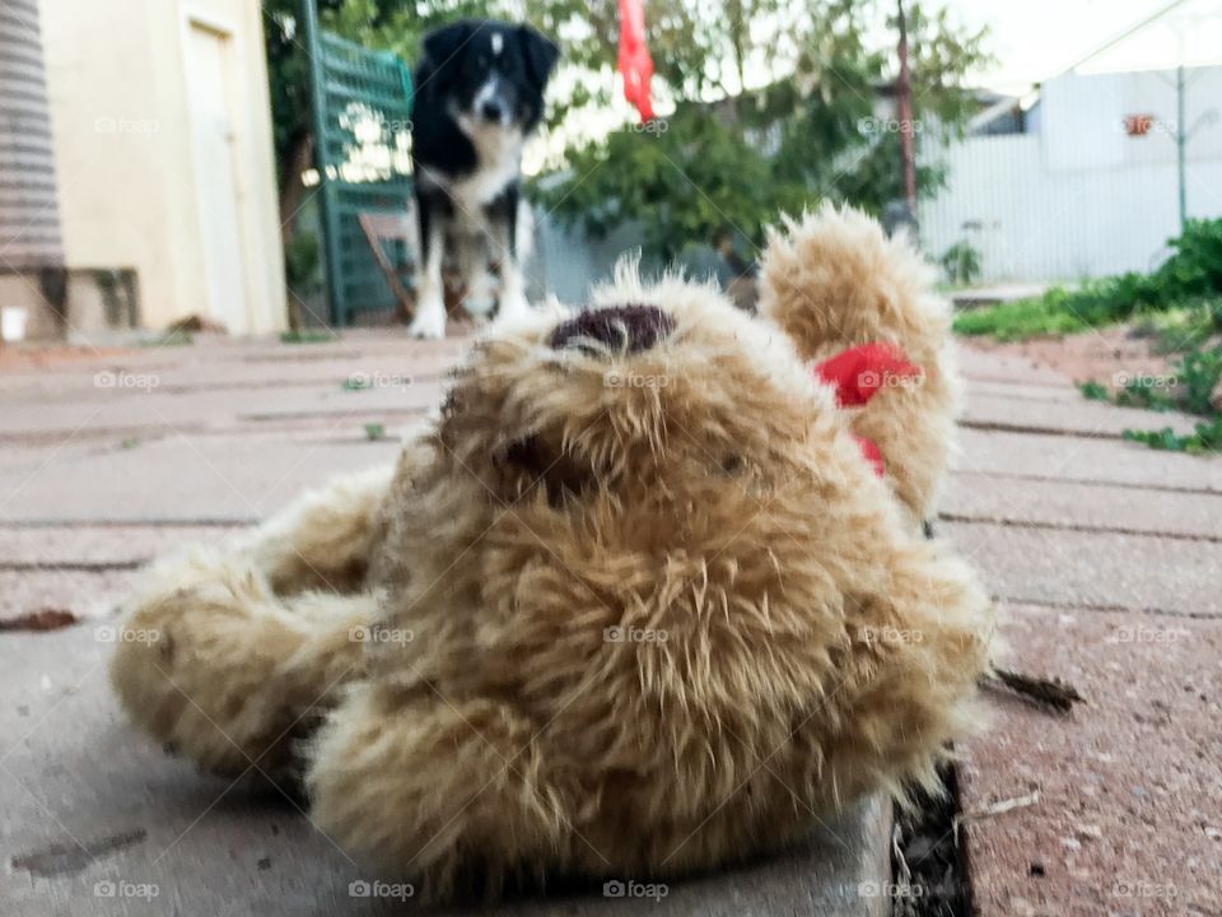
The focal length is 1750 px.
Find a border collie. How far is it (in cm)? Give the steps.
Position in the image: (475, 162)
Endpoints: (442, 335), (488, 19)
Apparent size = sqrt((488 - 442)^2 + (335 - 19)^2) = 319 px
Actual size ≈ 68.0 cm
Distance = focal length * actual size / apparent size = 1750 * 68.0 / 319 = 373.0 cm
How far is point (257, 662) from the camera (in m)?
0.812
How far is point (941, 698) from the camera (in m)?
0.740
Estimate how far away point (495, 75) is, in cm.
359.8
